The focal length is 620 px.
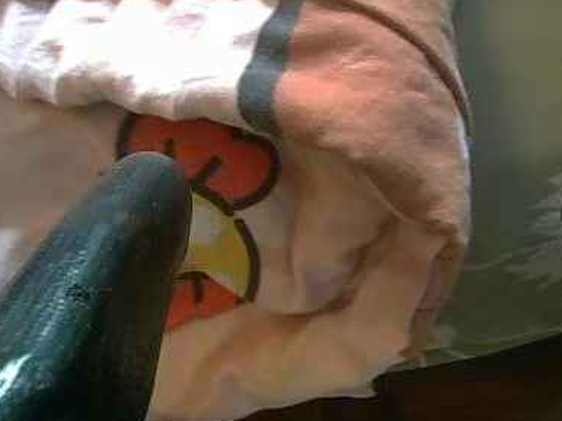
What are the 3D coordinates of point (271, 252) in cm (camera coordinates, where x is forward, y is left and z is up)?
(21.2, 0.3, -1.4)

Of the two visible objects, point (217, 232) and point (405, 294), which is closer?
point (405, 294)

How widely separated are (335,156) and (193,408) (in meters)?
0.139

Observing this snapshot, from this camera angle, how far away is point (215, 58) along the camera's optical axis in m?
0.165

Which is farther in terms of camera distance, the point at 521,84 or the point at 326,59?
the point at 521,84

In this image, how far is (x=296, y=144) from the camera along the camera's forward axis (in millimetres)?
151

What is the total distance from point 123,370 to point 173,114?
0.357 feet

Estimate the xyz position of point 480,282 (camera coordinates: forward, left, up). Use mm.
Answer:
(275, -92, -33)

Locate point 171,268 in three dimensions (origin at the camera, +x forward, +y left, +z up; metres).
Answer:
(0.096, 0.017, -0.009)

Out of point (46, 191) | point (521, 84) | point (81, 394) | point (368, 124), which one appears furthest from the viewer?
point (46, 191)

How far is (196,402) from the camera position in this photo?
0.795 feet

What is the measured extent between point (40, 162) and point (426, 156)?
0.147 metres

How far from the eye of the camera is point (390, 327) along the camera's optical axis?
19.7cm

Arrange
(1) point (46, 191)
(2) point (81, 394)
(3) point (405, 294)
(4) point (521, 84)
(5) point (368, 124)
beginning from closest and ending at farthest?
(2) point (81, 394), (5) point (368, 124), (3) point (405, 294), (4) point (521, 84), (1) point (46, 191)

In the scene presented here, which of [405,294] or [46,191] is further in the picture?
[46,191]

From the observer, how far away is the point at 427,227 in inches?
5.95

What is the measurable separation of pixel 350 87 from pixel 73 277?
3.86 inches

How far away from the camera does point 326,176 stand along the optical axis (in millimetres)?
187

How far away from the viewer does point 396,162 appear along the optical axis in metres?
0.144

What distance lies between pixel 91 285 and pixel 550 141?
0.183 meters

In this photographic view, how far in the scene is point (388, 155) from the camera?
0.144 meters

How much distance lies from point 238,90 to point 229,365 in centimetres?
12.0

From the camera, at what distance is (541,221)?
0.236 meters
